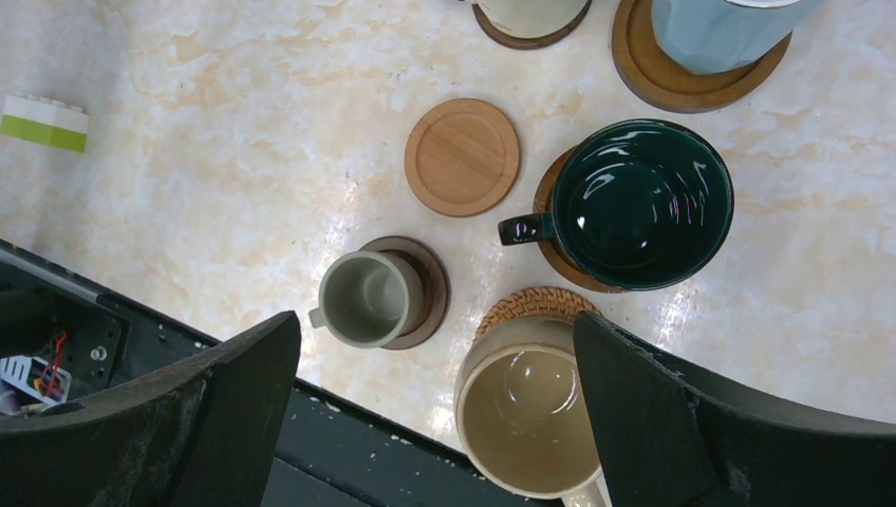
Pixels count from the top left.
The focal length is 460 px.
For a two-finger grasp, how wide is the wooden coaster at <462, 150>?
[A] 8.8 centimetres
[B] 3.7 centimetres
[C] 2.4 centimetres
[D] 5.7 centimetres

[A]

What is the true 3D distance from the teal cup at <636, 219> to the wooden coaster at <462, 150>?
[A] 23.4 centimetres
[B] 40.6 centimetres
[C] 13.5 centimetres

[C]

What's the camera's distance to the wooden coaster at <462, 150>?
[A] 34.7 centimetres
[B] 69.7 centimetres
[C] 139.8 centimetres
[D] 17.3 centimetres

[A]

